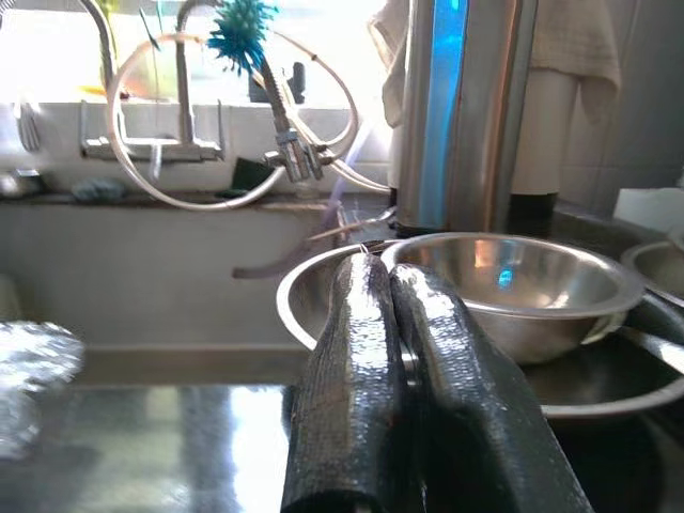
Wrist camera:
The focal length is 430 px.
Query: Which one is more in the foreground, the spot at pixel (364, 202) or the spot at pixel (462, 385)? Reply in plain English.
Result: Looks like the spot at pixel (462, 385).
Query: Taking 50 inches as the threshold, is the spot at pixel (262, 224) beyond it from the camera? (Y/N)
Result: N
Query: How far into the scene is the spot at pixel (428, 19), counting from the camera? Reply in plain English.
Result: 15 inches, roughly.
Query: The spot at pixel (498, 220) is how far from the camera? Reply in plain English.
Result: Close to 16 inches.
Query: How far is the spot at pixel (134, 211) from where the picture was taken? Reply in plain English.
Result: Around 23 inches.
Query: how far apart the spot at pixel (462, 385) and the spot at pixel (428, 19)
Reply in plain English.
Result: About 15 inches, straight-line.
